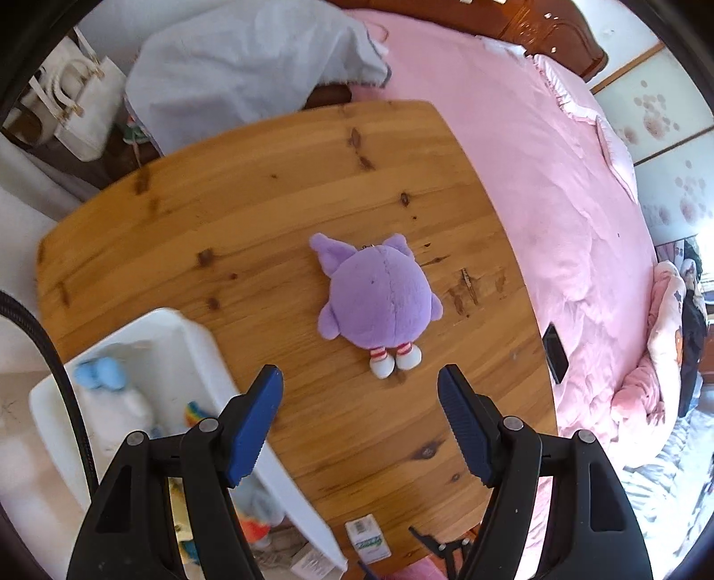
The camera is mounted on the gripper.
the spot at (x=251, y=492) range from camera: 0.219 meters
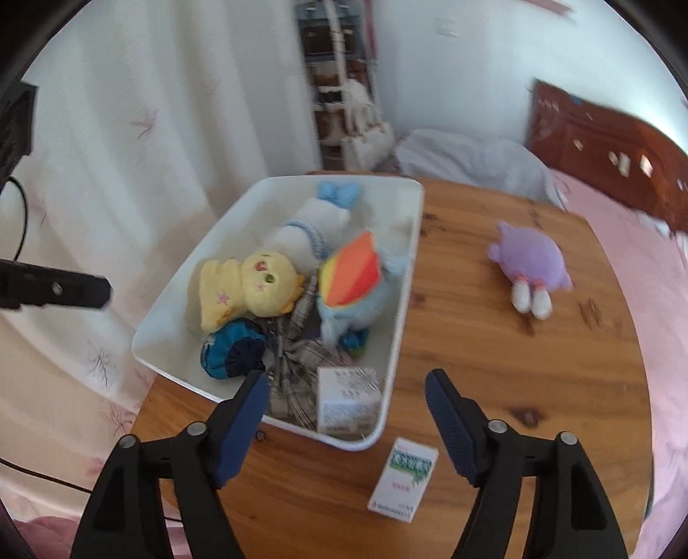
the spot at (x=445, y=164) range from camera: 0.680 meters
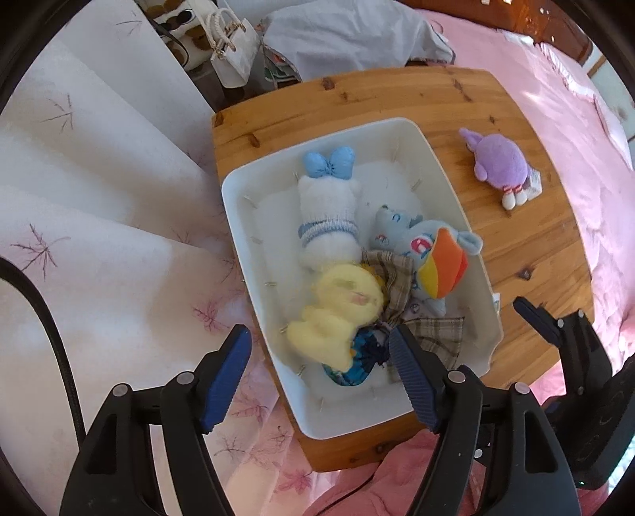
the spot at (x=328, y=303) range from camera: 0.253 meters
